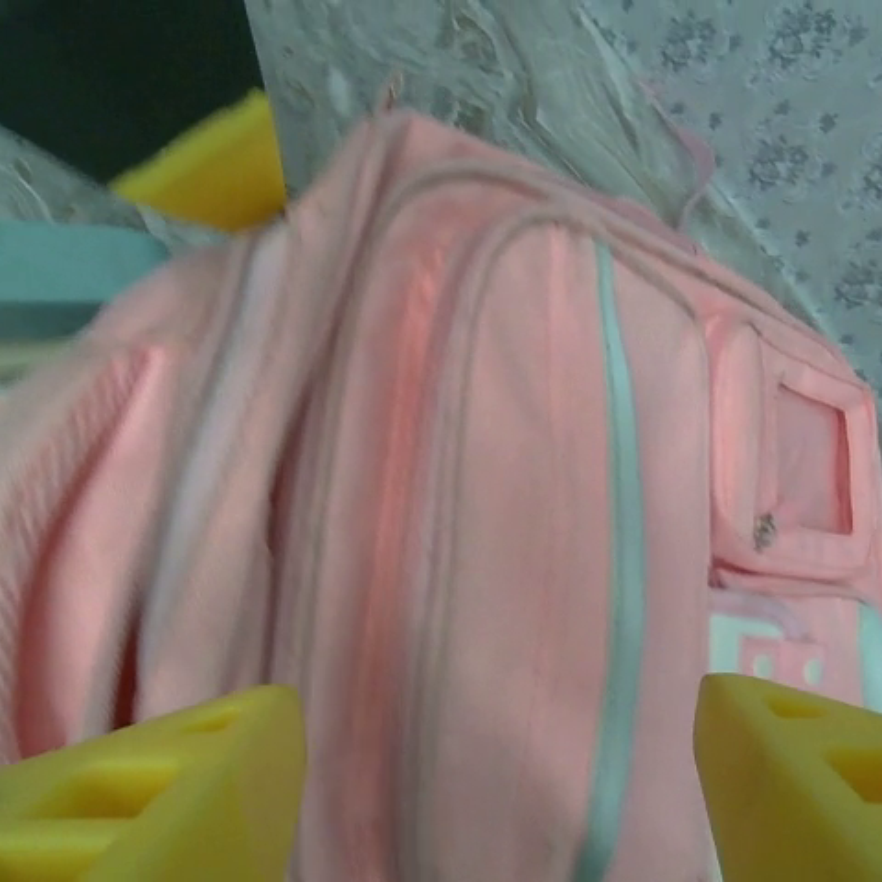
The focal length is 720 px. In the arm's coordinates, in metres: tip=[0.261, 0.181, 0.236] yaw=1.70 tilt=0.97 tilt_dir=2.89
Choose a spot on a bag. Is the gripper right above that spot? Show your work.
Bag: at (511, 408)
Where the gripper would land: (221, 751)
Offset right in the picture ≈ 0.041 m
Offset up in the picture ≈ 0.084 m
Picture right, in the arm's axes = (cos(yaw), sin(yaw)) = (cos(1.70), sin(1.70)) = (-0.129, 0.992)
Picture up, in the arm's axes = (-sin(yaw), cos(yaw)) = (-0.992, -0.129)
Move = offset right * picture right + offset up * picture up = 0.041 * (-0.129, 0.992) + 0.084 * (-0.992, -0.129) = (-0.089, 0.030) m
Goal = tip + move = (0.261, 0.181) + (-0.089, 0.030) = (0.172, 0.211) m
Length of the move = sqrt((-0.089)^2 + 0.030^2) = 0.094 m
Lined up (within 0.02 m)? 0.094 >= 0.02, so no
